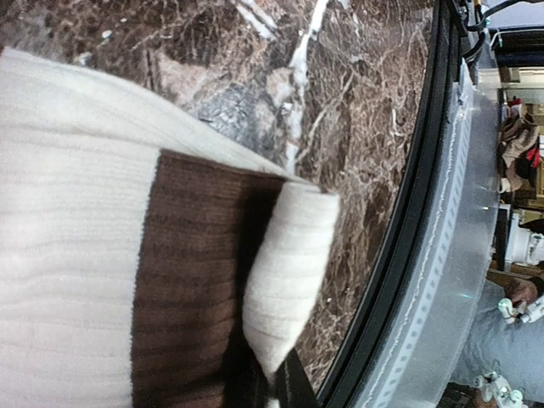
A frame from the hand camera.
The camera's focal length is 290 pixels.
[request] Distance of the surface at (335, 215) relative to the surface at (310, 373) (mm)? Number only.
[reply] 90
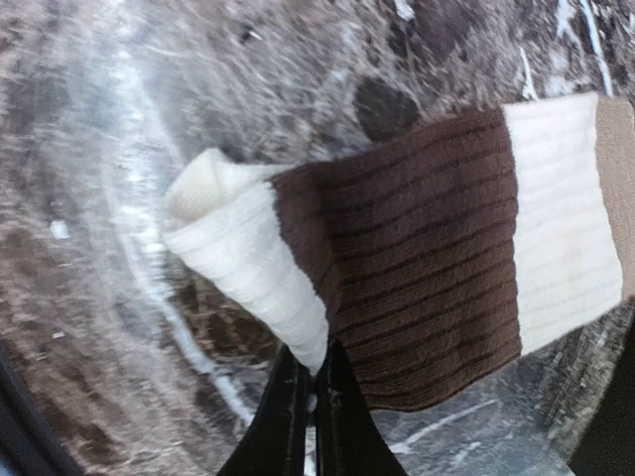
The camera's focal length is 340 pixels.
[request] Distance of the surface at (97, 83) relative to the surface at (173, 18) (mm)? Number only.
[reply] 23
